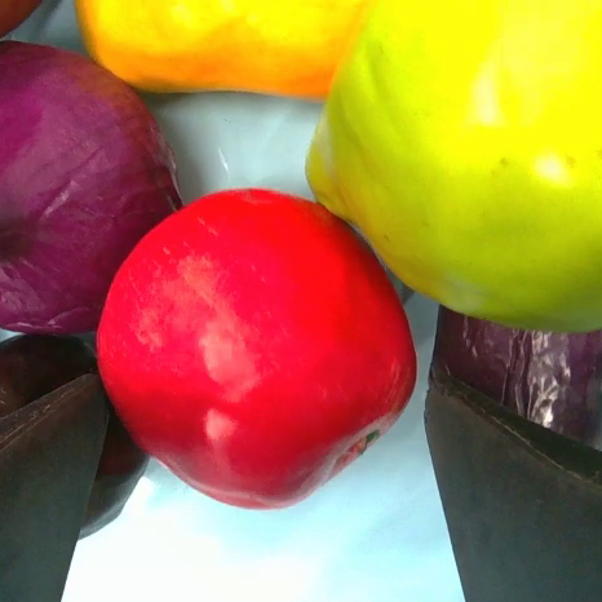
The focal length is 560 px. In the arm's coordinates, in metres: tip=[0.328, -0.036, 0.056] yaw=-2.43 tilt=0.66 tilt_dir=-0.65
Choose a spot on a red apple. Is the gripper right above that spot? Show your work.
Red apple: pixel (256, 348)
Spot straight below the gripper: (263, 387)
Offset right in the picture ≈ 0.004 m
Offset up in the picture ≈ 0.022 m
Picture right, in the arm's axes = (cos(yaw), sin(yaw)) = (cos(-2.43), sin(-2.43)) = (-0.757, -0.653)
Picture up, in the arm's axes = (-sin(yaw), cos(yaw)) = (0.653, -0.757)
Move = offset right * picture right + offset up * picture up = 0.004 * (-0.757, -0.653) + 0.022 * (0.653, -0.757) = (0.011, -0.019) m
Target = tip + move = (0.328, -0.036) + (0.011, -0.019) = (0.339, -0.055) m
Length of the move = sqrt(0.011^2 + (-0.019)^2) = 0.022 m
Lined up (within 0.02 m)? 0.022 >= 0.02, so no
